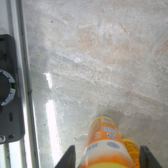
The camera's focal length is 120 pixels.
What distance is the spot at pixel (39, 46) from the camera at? about 28.8 centimetres
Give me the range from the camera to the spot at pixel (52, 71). about 28.1 centimetres
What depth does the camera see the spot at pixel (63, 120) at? about 27.1 centimetres
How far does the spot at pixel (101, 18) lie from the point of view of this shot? about 27.7 centimetres
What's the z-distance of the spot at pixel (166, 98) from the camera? about 24.7 centimetres
